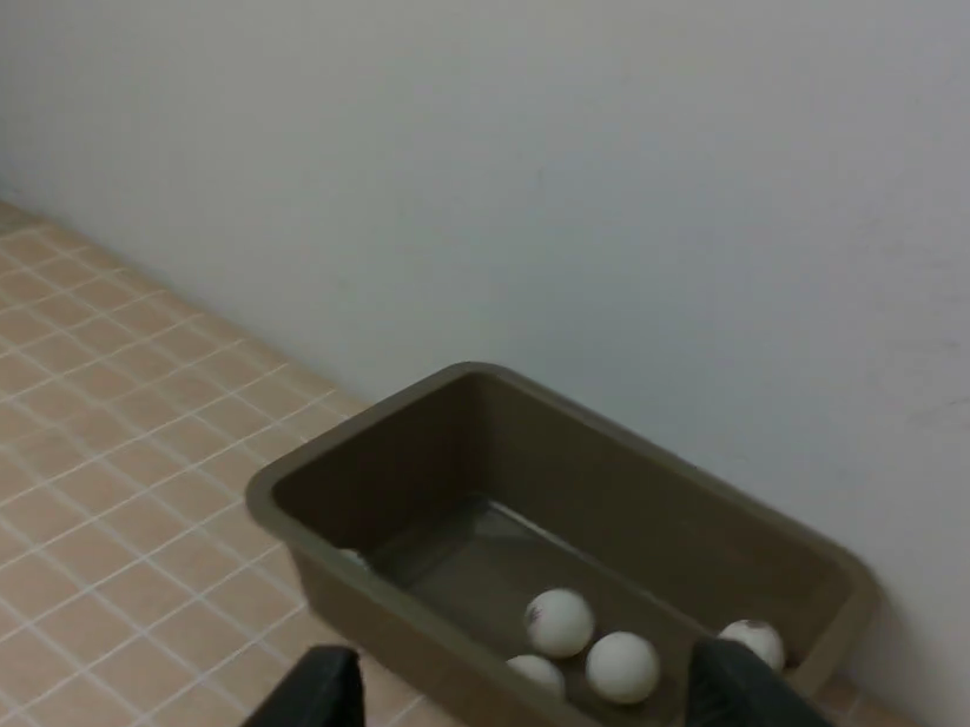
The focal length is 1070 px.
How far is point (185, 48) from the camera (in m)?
0.772
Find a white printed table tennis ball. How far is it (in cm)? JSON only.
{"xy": [561, 622], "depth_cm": 61.2}
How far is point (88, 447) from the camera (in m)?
0.724
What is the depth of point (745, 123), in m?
0.552
